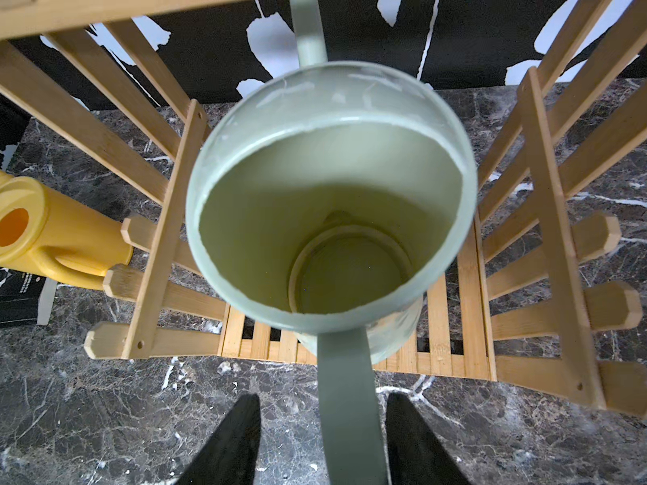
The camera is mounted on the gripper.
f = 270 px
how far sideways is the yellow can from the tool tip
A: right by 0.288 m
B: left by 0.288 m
B

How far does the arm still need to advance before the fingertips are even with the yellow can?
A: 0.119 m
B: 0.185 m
B

